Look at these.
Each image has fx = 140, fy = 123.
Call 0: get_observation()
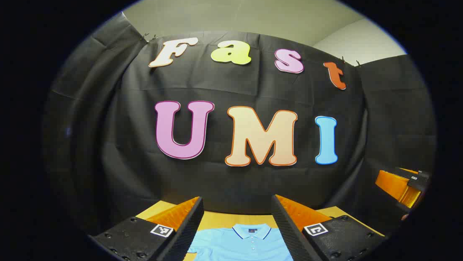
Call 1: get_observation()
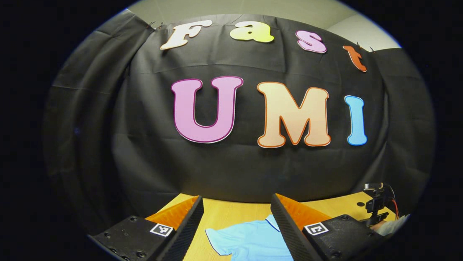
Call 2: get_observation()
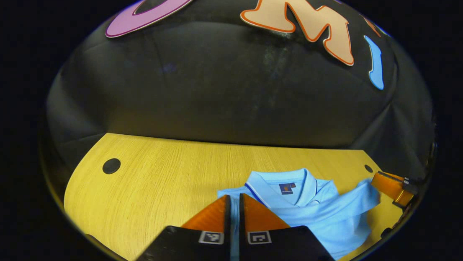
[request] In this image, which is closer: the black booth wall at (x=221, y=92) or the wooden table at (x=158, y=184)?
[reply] The wooden table
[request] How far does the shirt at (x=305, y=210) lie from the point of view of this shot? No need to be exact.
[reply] 16 centimetres
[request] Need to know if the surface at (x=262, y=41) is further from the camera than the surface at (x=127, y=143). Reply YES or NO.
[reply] NO
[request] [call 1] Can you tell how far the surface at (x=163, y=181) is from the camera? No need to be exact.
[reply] 56 centimetres
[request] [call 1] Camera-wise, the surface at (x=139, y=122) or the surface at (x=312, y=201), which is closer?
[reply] The surface at (x=312, y=201)
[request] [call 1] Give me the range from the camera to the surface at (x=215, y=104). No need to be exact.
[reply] 54 centimetres
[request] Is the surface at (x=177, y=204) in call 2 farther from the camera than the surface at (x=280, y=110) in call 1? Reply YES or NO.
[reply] NO
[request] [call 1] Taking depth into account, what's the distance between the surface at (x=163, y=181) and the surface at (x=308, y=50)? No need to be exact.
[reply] 112 centimetres
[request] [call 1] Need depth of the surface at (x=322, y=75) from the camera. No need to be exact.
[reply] 51 centimetres
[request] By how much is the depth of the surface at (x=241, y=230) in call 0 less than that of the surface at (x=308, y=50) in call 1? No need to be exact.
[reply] 14 centimetres
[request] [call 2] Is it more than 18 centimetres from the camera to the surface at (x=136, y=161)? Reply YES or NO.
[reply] YES
